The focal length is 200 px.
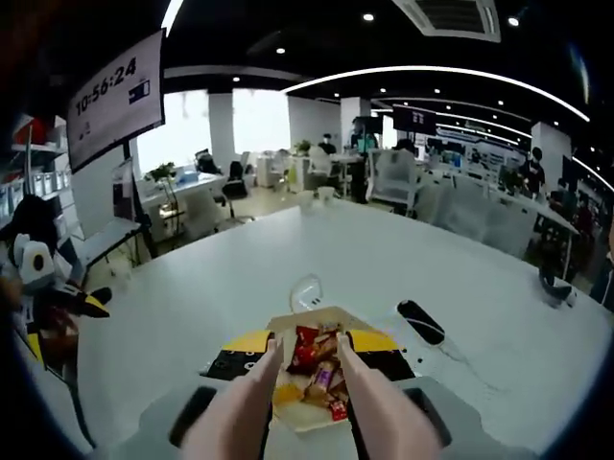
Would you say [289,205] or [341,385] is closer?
[341,385]

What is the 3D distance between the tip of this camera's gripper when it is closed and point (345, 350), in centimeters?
4.2

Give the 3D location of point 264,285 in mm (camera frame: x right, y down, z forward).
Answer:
(-105, 108, 442)

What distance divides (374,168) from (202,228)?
219.9 cm

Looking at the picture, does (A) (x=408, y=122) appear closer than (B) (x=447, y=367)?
No

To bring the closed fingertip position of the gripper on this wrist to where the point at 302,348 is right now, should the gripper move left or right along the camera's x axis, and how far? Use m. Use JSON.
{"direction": "left", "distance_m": 0.023}

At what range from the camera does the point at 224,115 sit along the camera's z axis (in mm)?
3888

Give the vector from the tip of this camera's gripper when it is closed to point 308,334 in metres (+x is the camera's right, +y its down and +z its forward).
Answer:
(-0.015, 0.101, 0.172)

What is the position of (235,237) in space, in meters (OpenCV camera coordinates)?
(-0.258, -0.001, 0.664)

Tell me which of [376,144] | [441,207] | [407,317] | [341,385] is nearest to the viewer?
[341,385]

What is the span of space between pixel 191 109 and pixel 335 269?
4.870 metres

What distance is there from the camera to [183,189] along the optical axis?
1.706m

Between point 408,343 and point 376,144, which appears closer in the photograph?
point 408,343

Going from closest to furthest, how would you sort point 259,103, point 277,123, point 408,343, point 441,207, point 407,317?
point 408,343 < point 407,317 < point 441,207 < point 259,103 < point 277,123

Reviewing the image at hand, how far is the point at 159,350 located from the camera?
0.831 ft

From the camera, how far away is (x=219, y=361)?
0.067 metres

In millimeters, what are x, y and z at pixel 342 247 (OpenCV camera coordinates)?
(93, 30, 583)

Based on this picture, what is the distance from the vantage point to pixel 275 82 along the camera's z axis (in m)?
4.069

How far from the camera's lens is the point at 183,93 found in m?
2.966

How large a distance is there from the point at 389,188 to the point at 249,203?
2.549m

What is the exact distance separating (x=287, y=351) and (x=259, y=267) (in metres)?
0.258

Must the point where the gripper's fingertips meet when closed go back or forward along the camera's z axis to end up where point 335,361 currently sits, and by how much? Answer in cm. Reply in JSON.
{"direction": "forward", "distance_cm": 12.4}

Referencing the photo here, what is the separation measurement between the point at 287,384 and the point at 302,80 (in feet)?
17.782

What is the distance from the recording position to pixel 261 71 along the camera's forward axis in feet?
10.108

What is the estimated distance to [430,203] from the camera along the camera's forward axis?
194.1cm

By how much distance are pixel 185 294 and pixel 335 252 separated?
40.8cm

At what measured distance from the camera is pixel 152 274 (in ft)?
1.497
